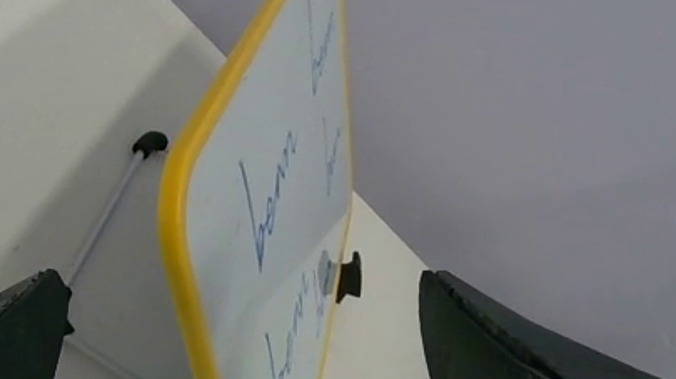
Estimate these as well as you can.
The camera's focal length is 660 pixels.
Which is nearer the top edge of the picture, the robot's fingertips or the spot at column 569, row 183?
the spot at column 569, row 183
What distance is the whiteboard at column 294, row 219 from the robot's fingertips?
approximately 5.3 inches
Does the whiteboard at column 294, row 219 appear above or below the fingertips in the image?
above
